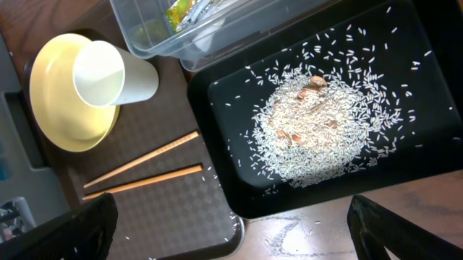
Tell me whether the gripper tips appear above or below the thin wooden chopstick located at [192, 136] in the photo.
below
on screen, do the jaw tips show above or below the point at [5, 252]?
above
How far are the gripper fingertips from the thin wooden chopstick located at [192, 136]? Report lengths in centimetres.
24.1
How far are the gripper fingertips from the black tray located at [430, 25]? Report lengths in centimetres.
28.1
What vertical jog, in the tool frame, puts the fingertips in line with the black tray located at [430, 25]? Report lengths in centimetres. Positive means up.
6.8
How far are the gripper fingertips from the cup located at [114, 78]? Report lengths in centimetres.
26.7
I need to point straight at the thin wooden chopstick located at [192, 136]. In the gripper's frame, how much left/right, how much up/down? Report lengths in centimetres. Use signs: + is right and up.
(-5.4, -7.5)
